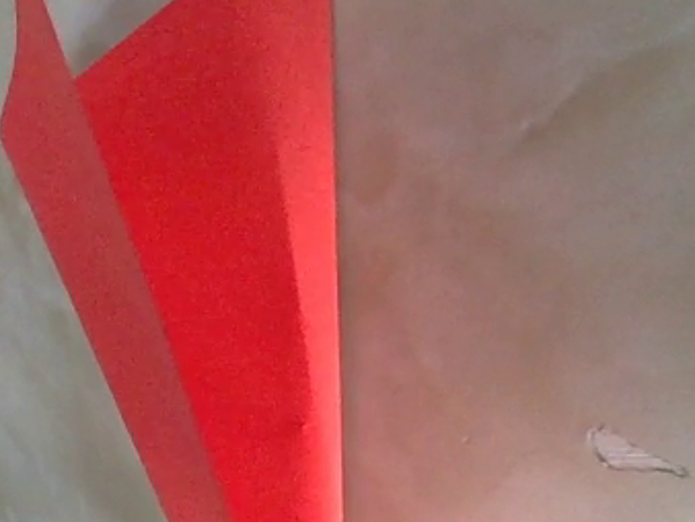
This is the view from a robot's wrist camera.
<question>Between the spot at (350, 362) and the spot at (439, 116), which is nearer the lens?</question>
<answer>The spot at (439, 116)</answer>
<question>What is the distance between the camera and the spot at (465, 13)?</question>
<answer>Roughly 5in</answer>
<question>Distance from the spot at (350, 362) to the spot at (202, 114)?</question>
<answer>Roughly 2in</answer>
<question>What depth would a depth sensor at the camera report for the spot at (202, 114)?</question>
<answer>Roughly 5in</answer>
